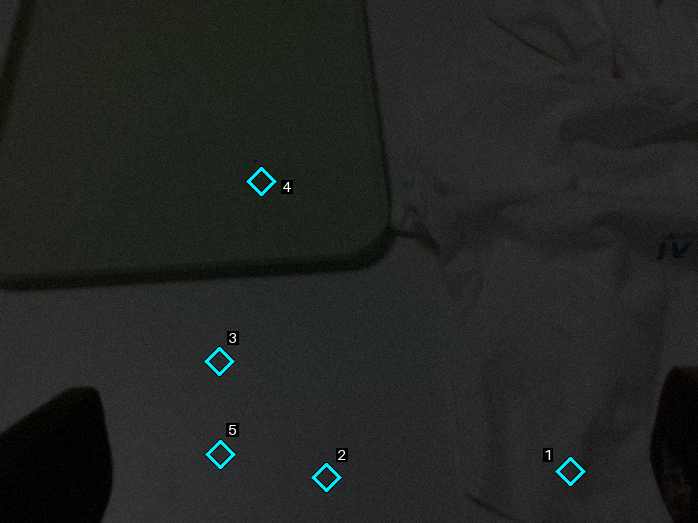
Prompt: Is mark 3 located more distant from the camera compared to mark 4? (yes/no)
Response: no

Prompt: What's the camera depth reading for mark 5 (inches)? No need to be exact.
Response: ~14 inches

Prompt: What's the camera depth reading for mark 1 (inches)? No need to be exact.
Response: ~14 inches

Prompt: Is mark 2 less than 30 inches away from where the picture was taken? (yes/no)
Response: yes

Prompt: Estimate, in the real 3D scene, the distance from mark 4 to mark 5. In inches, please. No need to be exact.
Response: ~8 inches

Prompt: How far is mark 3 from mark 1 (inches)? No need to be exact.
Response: ~8 inches

